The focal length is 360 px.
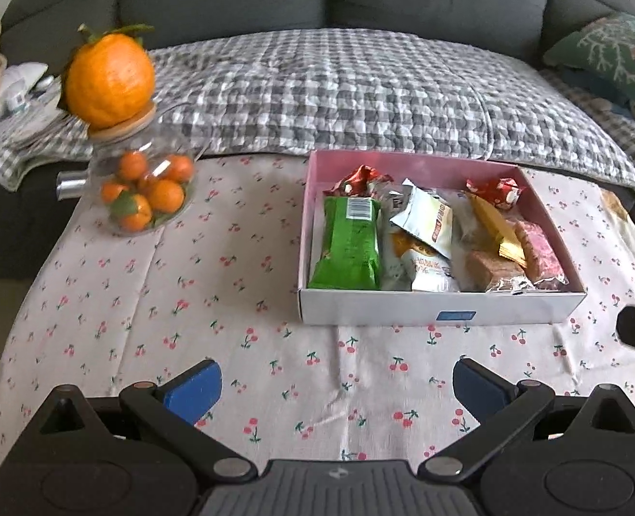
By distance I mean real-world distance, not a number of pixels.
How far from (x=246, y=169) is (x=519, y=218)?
0.330 meters

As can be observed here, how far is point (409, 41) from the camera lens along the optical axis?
2.236 feet

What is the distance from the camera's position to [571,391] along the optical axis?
0.767 ft

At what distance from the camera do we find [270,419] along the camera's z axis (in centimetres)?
24.0

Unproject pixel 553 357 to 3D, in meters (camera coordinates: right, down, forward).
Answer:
(0.207, 0.085, 0.257)

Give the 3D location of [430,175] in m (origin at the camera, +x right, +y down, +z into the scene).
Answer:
(0.131, -0.097, 0.397)

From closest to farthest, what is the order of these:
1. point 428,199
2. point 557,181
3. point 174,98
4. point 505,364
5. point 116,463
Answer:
point 116,463
point 505,364
point 428,199
point 557,181
point 174,98

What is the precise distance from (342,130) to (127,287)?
1.011 feet

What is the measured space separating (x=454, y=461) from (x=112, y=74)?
0.366 m

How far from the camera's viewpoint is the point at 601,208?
397 millimetres

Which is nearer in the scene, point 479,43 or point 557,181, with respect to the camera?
point 557,181

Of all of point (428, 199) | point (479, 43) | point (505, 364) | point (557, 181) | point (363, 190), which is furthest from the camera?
point (479, 43)

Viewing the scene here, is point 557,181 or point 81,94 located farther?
point 557,181

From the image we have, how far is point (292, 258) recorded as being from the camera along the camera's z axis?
0.343 metres

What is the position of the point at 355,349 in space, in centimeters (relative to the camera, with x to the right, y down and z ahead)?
(3.0, 7.2, 27.5)

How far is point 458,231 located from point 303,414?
0.216 meters

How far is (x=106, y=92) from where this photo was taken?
0.266 m

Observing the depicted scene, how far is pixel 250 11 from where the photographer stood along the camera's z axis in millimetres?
724

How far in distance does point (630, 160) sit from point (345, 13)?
0.707 m

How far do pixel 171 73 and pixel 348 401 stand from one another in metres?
0.668

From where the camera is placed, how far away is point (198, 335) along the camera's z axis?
29.1 cm

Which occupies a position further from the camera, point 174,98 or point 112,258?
point 174,98

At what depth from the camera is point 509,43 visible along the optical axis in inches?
27.69
